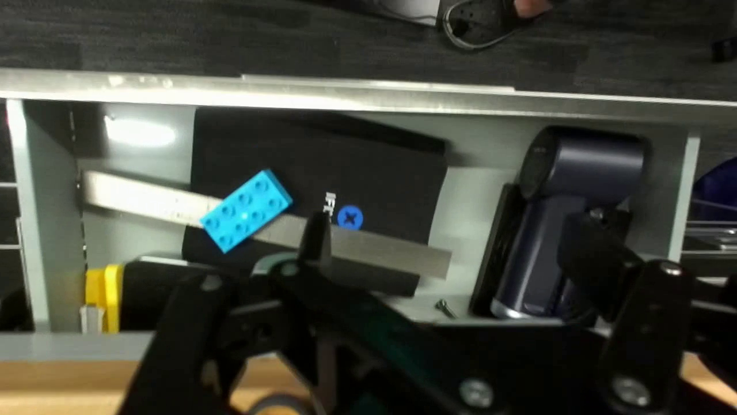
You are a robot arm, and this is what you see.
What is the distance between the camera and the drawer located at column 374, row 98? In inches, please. The drawer located at column 374, row 98 sits about 12.2 inches away.
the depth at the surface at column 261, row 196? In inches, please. The camera is 13.6 inches from the surface at column 261, row 196.
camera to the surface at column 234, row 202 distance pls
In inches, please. The surface at column 234, row 202 sits about 13.7 inches away.
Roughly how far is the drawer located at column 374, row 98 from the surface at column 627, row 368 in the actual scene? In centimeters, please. About 26.5 centimeters.
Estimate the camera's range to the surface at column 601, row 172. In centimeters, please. That's 34.2 centimeters.
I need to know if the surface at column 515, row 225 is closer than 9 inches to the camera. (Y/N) N
